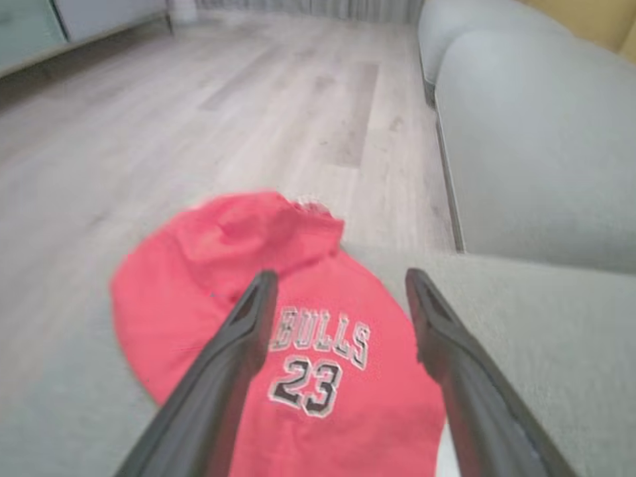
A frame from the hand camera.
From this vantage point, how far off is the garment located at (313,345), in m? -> 0.193
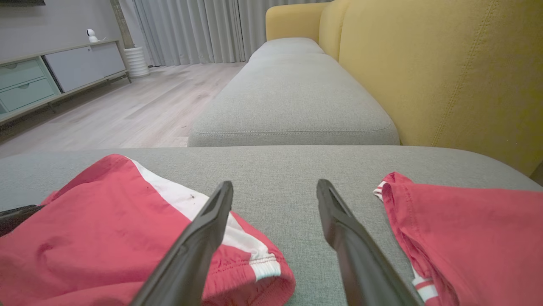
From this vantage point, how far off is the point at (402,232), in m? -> 0.189
